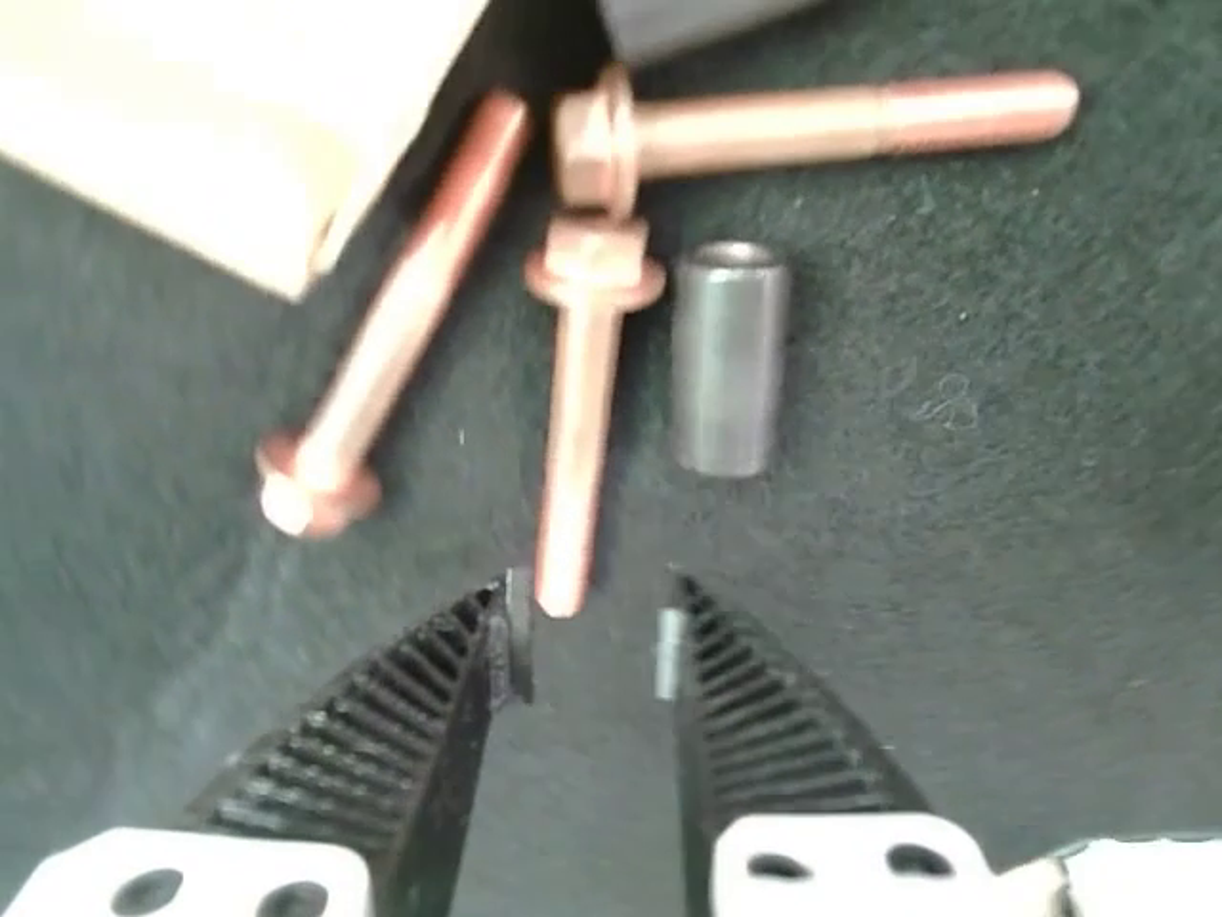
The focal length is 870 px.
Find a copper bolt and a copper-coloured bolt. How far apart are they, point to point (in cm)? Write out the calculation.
Copper bolt: pixel (319, 486), depth ≈ 13.4 cm
Copper-coloured bolt: pixel (592, 268), depth ≈ 11.8 cm
Offset across the image ≈ 5.2 cm
Depth offset = 13.4 - 11.8 = 1.6 cm
Straight-line distance = sqrt(offset across the image^2 + depth offset^2) = sqrt(5.2^2 + 1.6^2) = 5.4 cm
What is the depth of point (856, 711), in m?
0.190
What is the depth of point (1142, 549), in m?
0.172
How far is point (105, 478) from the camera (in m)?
0.142
